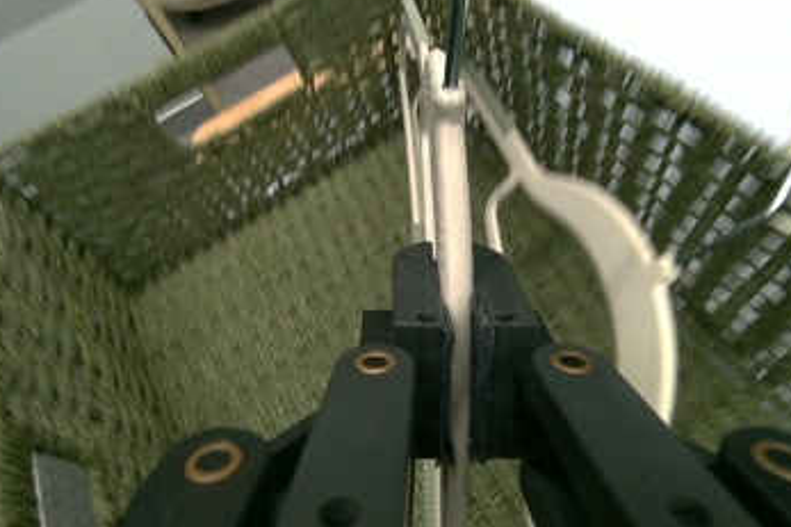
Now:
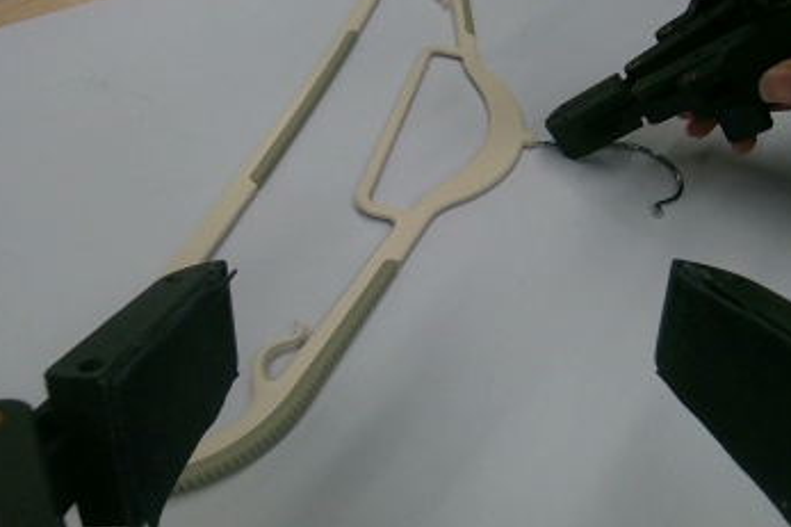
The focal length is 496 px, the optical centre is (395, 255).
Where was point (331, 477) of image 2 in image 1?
out of view
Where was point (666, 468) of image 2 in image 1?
out of view
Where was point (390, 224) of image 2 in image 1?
out of view
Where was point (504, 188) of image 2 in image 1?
out of view
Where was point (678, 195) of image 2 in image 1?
out of view
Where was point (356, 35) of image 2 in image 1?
out of view
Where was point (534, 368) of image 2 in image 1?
out of view
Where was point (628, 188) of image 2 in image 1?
out of view
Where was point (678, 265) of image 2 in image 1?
on the gripper
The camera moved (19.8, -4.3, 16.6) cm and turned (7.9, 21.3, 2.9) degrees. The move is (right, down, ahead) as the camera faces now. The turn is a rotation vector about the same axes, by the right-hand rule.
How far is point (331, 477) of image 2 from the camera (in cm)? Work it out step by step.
Match in image 1: out of view, so can't triangulate
Depth by eye ≈ 14.9 cm
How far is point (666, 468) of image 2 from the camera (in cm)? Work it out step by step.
Match in image 1: out of view, so can't triangulate
Depth by eye ≈ 15.6 cm
